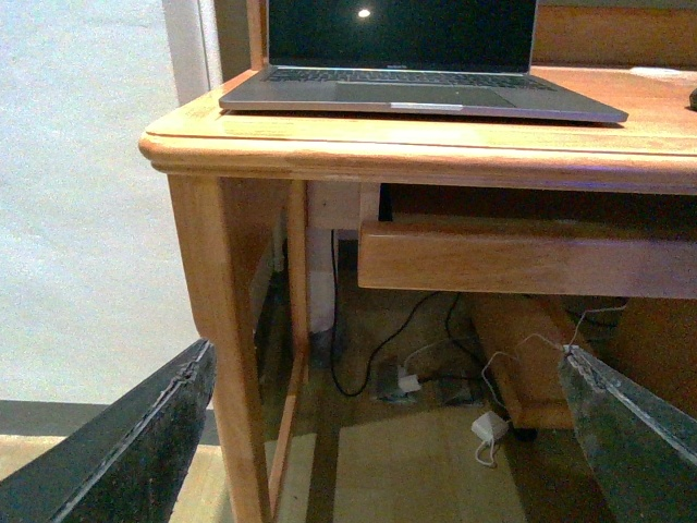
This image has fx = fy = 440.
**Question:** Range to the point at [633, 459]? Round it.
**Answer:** In camera coordinates, the point at [633, 459] has a depth of 8 centimeters.

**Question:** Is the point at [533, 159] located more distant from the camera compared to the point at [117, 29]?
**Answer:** No.

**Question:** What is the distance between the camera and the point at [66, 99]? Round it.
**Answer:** The point at [66, 99] appears at a camera distance of 55 centimeters.

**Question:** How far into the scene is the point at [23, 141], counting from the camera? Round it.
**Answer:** Measured from the camera, the point at [23, 141] is 58 centimeters away.

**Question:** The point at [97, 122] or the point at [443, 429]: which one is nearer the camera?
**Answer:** Depth-wise, of the point at [97, 122] and the point at [443, 429], the nearer is the point at [97, 122].

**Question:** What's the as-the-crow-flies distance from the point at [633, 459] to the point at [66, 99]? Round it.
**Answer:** The vector from the point at [633, 459] to the point at [66, 99] has a length of 67 centimeters.

